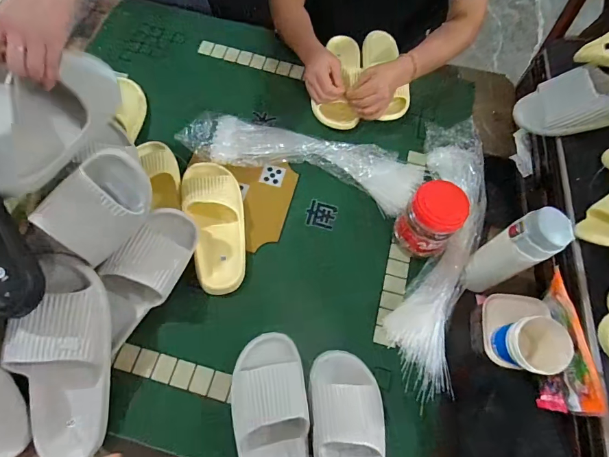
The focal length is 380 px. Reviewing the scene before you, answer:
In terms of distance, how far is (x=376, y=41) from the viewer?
882 millimetres

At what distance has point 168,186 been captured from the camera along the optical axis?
2.199 ft

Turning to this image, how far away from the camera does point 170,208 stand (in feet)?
2.102

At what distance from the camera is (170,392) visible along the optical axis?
0.599 m

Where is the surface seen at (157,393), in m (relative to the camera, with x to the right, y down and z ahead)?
(-0.227, 0.255, 0.594)

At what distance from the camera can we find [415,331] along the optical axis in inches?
24.80

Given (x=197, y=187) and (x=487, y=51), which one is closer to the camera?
(x=197, y=187)

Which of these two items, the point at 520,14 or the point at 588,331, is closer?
the point at 588,331

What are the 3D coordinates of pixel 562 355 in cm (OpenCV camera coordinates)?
(33.9, 16.7, 50.6)

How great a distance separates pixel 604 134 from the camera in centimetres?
68.0

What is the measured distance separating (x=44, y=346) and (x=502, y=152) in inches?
36.10

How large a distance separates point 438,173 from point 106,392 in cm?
68.5

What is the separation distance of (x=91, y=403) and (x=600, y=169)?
89.3cm

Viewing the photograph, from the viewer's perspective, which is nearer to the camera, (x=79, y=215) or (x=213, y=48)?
(x=79, y=215)

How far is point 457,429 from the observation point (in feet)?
1.906

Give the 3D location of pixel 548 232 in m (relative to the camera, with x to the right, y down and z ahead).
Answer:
(0.317, 0.005, 0.500)

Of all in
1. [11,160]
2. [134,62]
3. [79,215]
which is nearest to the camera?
[11,160]

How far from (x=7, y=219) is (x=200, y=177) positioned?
31.4cm

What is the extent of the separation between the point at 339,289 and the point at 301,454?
10.42 inches

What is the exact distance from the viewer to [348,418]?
1.861ft

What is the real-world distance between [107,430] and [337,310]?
395 mm

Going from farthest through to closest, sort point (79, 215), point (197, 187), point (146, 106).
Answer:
point (146, 106) > point (197, 187) > point (79, 215)

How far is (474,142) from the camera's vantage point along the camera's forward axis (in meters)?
0.773
